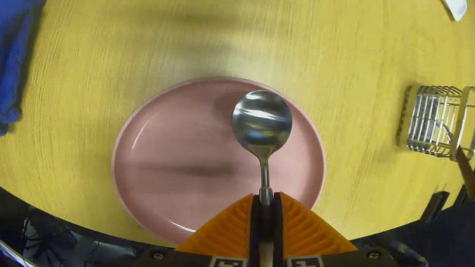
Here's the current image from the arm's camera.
- Roughly how much farther back than the spoon near x=261, y=124 is the point at x=91, y=48?
- 57 mm
- Not the pixel distance, the real one: how far is the spoon near x=261, y=124 from the yellow round table near x=250, y=8?
- 159 mm
- the yellow round table near x=250, y=8 further than 300 mm from cam
(yes/no)
- No
- Nearer to camera: the point at x=171, y=98, or the point at x=182, y=200?
- The point at x=171, y=98
- Camera distance of the pink plate near x=172, y=162?
- 224 mm
- For this image, determine the depth of the point at x=439, y=89.
- 221 mm
- How far is the point at x=288, y=150 from where the picture was taken?
- 235 mm
- depth from camera for the point at x=99, y=0
- 185 mm
